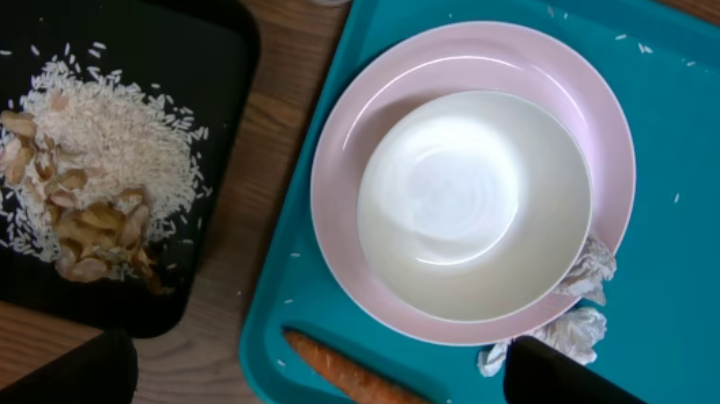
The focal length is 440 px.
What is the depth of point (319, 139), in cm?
25.0
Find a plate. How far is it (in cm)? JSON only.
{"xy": [482, 55], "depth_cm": 24.6}
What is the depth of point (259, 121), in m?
0.262
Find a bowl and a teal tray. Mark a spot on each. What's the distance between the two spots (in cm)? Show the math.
Bowl: at (474, 193), depth ≈ 26.5 cm
Teal tray: at (677, 350), depth ≈ 29.3 cm
Offset in the image plane ≈ 18.0 cm
Depth offset = 29.3 - 26.5 = 2.8 cm
Distance = √(offset in the image plane² + depth offset²) = √(18.0² + 2.8²) = 18.2 cm
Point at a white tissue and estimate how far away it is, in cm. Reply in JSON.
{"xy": [573, 332], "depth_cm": 25.8}
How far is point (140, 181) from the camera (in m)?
0.252
